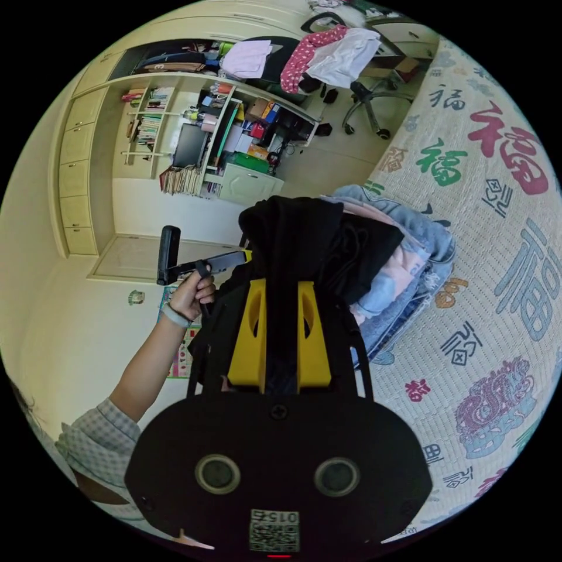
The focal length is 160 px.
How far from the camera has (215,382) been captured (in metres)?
0.06

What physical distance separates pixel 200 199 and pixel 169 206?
0.45m

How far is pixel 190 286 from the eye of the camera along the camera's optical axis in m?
0.27

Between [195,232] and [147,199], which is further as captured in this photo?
[195,232]

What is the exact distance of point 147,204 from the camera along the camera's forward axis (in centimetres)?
164.2

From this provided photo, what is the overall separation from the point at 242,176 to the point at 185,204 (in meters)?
0.99

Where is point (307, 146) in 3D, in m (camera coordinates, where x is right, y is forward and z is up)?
(0.257, 1.259, 1.355)

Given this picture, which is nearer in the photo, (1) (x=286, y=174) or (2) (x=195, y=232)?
(1) (x=286, y=174)

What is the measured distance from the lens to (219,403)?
46mm

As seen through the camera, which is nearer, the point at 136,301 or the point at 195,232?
the point at 136,301

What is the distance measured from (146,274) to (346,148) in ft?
7.62

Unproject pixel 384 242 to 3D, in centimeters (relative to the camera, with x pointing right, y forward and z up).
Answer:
(9.0, 12.3, 3.7)

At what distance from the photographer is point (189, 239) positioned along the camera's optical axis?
2258 mm

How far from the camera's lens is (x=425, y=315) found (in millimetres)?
209

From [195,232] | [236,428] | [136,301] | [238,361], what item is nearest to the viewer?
[236,428]

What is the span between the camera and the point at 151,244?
6.337 feet

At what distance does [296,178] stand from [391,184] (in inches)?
54.55

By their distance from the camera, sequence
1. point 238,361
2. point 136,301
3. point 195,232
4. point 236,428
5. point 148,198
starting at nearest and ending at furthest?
point 236,428, point 238,361, point 136,301, point 148,198, point 195,232

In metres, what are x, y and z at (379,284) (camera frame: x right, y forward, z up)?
(0.095, 0.143, 0.000)

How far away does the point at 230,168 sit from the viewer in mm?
1346

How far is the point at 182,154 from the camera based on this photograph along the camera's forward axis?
4.198 ft

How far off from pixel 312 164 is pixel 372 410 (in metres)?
1.60

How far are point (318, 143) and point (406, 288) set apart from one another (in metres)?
1.59
